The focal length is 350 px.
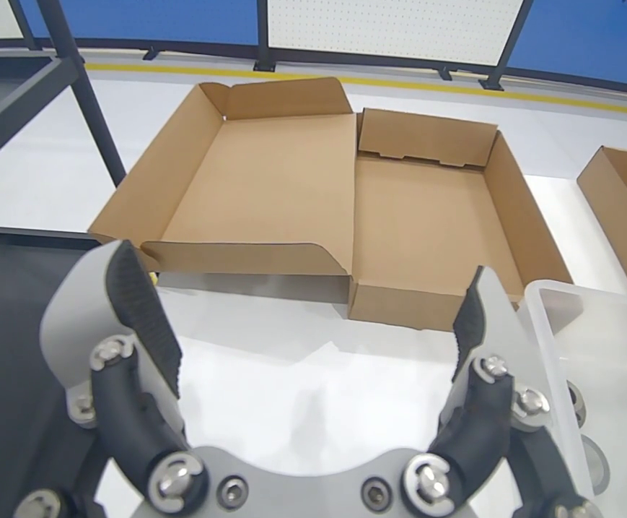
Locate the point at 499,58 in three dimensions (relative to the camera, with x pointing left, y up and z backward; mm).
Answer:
(-1121, 1202, -2069)

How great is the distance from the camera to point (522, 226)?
431 mm

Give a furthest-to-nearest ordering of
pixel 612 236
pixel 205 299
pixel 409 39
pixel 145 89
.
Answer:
1. pixel 409 39
2. pixel 145 89
3. pixel 612 236
4. pixel 205 299

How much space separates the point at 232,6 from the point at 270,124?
176.3 cm

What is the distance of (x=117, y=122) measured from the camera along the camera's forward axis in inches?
61.24

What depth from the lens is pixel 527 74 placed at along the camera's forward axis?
7.019ft

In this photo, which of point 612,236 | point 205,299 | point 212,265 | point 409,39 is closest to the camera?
point 212,265

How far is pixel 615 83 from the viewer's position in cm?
212.1

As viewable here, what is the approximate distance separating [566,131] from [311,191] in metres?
2.14

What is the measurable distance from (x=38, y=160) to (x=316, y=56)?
1606 mm

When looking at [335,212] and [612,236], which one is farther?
[612,236]

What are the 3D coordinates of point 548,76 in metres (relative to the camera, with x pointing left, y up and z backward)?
(-1.453, 1.121, -2.121)

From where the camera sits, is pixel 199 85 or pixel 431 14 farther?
pixel 431 14

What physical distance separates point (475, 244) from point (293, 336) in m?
0.27

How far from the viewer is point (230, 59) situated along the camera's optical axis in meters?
2.04

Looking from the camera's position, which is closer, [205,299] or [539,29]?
[205,299]

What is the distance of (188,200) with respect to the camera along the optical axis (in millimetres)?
410

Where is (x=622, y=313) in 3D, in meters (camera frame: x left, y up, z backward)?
(-0.271, -0.048, -0.306)

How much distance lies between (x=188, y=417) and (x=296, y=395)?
97 mm

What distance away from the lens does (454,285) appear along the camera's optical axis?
0.41 m

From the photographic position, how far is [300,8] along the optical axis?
6.028 feet

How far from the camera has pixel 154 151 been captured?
382mm

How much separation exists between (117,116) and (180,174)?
1530 millimetres
